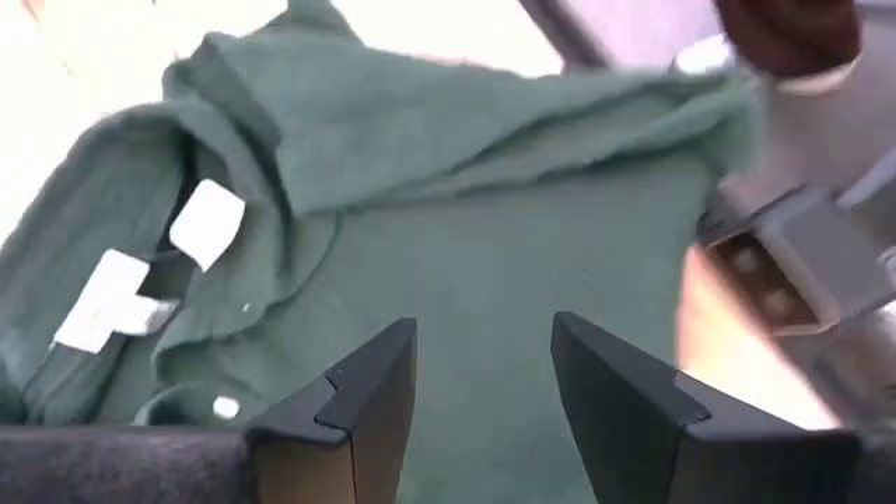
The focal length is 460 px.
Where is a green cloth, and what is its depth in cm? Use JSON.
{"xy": [473, 198], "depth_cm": 21.5}
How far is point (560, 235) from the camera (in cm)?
20.8
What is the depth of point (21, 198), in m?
0.280
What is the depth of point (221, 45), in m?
0.222
